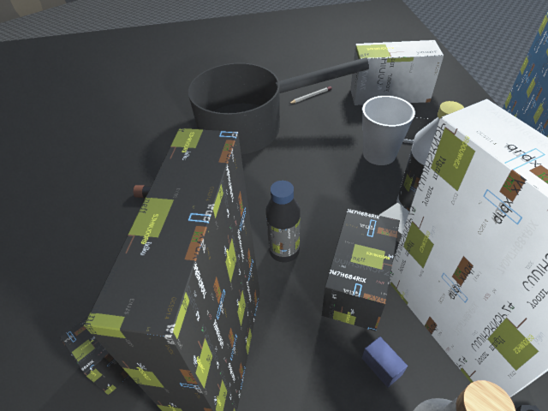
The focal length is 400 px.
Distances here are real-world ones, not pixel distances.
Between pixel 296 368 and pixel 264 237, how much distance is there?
20.7cm

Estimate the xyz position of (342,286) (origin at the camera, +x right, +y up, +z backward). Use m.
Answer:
(0.083, -0.097, -0.481)

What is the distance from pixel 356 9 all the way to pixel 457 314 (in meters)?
0.984

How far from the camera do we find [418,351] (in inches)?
19.82

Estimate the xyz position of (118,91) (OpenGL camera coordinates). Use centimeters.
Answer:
(-35.8, 26.4, -92.4)

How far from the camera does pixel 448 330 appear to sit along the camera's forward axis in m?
0.478

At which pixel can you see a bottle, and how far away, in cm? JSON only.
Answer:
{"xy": [282, 223], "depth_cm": 52.8}

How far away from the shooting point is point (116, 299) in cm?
24.7

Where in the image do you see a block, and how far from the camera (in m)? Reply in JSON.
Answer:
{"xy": [384, 361], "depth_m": 0.464}

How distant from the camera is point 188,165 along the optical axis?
1.064ft

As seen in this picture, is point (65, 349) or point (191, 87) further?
point (191, 87)

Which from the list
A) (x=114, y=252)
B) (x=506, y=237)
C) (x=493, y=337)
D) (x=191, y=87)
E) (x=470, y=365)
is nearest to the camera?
(x=506, y=237)

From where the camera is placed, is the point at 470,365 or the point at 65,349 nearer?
the point at 470,365

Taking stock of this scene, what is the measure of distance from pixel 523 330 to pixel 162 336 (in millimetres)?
323

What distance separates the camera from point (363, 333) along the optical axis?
0.522 m

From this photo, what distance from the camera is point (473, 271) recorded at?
15.66 inches

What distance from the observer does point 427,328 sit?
0.519 metres

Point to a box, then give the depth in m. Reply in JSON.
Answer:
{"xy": [360, 270], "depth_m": 0.495}

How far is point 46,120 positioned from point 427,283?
32.29 inches

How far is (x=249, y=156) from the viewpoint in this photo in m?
0.758
